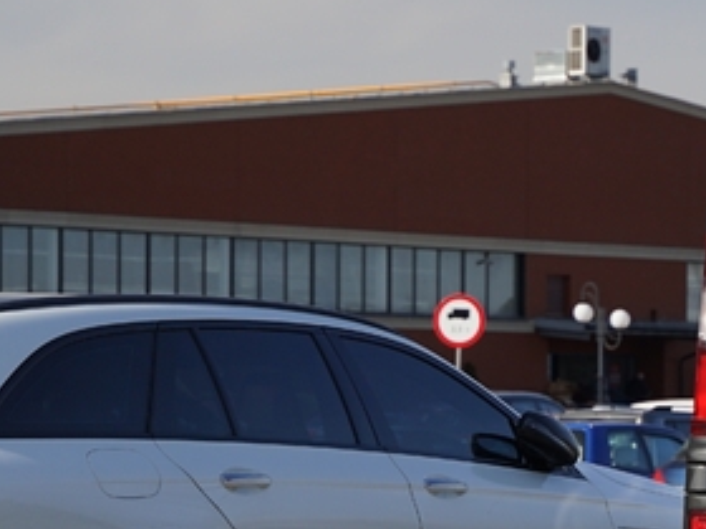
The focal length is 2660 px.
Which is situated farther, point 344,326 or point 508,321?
point 508,321

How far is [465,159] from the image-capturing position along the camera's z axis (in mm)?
69345

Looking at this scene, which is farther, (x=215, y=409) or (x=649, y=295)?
(x=649, y=295)

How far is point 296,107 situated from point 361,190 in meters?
3.15

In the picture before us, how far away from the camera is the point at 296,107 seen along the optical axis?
2580 inches

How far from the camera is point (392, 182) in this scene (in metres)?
67.9

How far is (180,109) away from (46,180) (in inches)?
166

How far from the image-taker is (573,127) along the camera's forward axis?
71919mm

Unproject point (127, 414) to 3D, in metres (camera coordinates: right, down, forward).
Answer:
(-0.75, 0.50, 8.76)

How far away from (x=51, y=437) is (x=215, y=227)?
56.4 m

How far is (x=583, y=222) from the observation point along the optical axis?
7221cm

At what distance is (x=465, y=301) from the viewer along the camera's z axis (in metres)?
27.9

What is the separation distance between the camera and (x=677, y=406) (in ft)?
94.3

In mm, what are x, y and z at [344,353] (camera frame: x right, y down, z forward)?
(-32, 326, 9686)

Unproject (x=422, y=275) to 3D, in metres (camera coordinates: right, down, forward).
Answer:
(1.79, 0.30, 68.79)

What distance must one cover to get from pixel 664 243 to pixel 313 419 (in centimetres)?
6570

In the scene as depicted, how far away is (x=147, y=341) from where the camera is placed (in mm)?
9043

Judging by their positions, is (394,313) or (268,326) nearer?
(268,326)

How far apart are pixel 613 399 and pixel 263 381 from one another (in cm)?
6457

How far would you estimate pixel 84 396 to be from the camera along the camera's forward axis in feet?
28.4

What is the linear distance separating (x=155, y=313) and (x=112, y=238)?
5391cm
